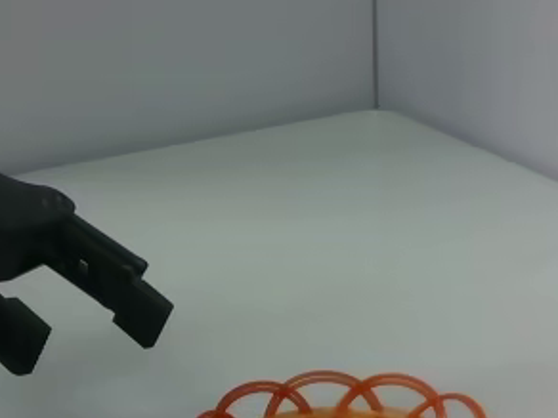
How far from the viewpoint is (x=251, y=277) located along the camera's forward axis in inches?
25.58

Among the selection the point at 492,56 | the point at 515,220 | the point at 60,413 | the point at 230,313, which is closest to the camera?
the point at 60,413

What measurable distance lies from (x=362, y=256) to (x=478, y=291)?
0.078 metres

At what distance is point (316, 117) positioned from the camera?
94.1cm

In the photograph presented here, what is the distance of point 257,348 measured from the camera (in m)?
0.567

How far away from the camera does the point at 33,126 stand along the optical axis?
85.4cm

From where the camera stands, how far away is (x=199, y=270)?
66.3 centimetres

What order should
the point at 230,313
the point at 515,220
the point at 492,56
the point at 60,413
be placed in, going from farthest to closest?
the point at 492,56
the point at 515,220
the point at 230,313
the point at 60,413

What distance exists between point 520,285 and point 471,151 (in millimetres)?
232

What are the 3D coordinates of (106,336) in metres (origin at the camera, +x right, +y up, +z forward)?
(-0.089, -0.066, 0.588)

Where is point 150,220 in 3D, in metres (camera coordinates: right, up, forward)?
(-0.084, -0.007, 0.747)

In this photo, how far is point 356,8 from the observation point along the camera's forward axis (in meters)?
0.921

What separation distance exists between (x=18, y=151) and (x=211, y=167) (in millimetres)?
147

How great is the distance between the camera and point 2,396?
53.4 cm

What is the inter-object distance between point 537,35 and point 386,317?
0.257m

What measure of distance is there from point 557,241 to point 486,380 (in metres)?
0.170

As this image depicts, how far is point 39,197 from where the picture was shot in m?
0.434

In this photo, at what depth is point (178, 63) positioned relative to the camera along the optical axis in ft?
2.890

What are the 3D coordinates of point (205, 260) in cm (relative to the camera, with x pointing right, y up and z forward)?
(-4.3, -3.0, 67.8)

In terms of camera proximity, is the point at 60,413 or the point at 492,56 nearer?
the point at 60,413

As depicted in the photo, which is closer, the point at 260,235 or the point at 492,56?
the point at 260,235
